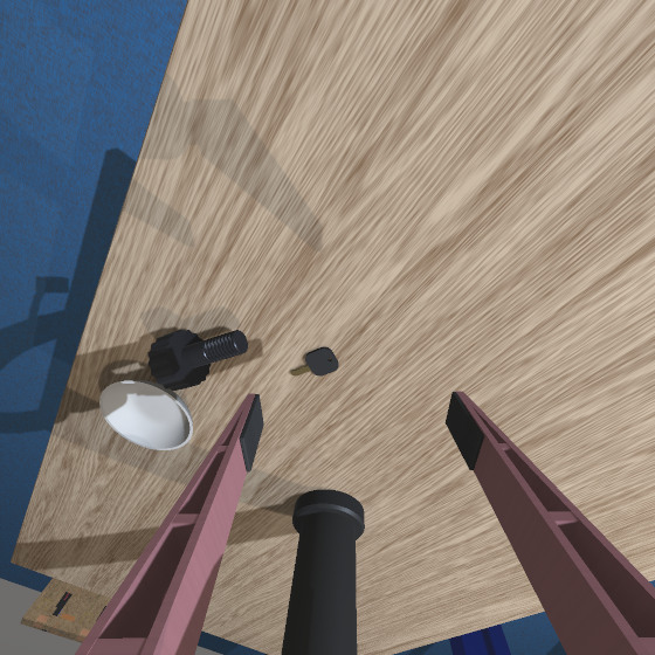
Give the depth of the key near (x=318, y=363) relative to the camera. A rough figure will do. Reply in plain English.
Close to 242 mm.

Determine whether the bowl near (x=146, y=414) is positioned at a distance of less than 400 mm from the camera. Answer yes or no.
Yes

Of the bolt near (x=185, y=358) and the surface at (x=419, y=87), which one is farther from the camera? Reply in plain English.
The bolt near (x=185, y=358) is the more distant one.

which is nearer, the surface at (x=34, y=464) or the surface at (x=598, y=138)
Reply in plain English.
It looks like the surface at (x=598, y=138) is nearer.

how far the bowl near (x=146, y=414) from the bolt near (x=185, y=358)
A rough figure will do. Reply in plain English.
My estimate is 130 mm.

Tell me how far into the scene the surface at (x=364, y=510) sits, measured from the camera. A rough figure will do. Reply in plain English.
344 mm.

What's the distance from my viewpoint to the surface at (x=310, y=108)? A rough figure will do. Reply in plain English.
Close to 162 mm.

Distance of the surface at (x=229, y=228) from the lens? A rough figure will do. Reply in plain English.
Approximately 199 mm.

